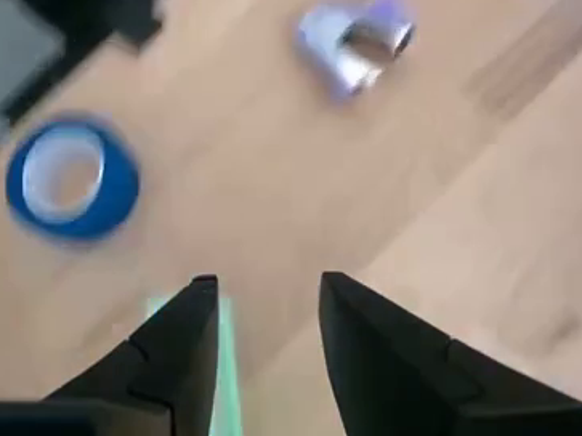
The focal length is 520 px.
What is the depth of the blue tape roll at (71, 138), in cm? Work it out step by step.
Real span ~ 6.2 cm
Edges: (28, 137), (116, 225)
Apparent span = sqrt((116 - 28)**2 + (225 - 137)**2) = 124 px
Depth = focal length * real span / apparent span = 520 * 6.2 / 124 = 26.0 cm
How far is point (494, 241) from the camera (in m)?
0.220
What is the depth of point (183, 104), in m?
0.272
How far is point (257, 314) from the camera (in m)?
0.233
